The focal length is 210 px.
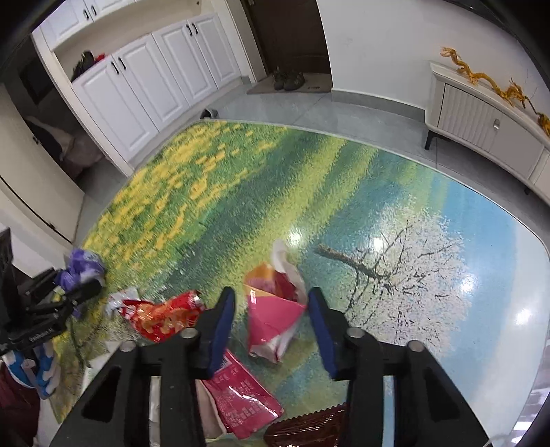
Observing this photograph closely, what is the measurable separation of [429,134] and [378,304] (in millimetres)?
1038

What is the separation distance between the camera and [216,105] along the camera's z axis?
156.6cm

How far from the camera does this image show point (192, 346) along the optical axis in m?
0.070

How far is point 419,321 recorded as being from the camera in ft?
0.324

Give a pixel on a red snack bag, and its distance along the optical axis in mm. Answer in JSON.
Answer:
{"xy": [162, 313], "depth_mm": 118}

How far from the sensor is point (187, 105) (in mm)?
1444

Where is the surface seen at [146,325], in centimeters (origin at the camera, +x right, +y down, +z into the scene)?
(-8.4, 5.8, 11.6)

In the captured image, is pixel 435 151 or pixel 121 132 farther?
pixel 121 132

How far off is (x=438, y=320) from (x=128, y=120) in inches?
70.60

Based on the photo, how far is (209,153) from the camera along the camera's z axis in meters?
0.245

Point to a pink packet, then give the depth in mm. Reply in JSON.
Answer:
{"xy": [241, 395], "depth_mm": 85}

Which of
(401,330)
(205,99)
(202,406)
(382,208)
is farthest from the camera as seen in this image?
(205,99)

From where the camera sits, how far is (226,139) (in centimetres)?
25.2

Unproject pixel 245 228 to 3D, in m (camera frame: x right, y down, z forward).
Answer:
(-0.021, -0.009, 0.168)

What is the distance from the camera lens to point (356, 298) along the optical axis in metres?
0.119

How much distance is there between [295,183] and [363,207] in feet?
0.204

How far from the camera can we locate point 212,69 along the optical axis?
1.420 m

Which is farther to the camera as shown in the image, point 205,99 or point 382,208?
point 205,99

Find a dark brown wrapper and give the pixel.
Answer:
(306, 430)

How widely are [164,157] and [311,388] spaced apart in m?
0.344
